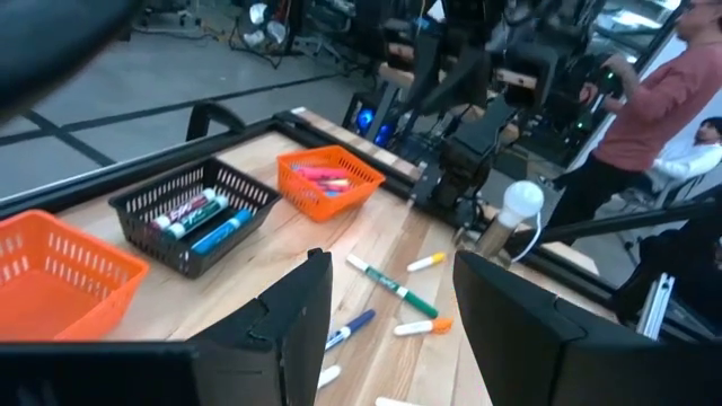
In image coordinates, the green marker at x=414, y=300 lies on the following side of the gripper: right.
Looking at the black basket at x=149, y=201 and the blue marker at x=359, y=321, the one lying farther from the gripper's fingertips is the black basket.
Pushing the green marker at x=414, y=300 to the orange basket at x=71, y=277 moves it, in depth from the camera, closer
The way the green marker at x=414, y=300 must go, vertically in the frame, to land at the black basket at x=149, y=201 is up.
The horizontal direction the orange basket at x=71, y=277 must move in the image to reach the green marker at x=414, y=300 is right.
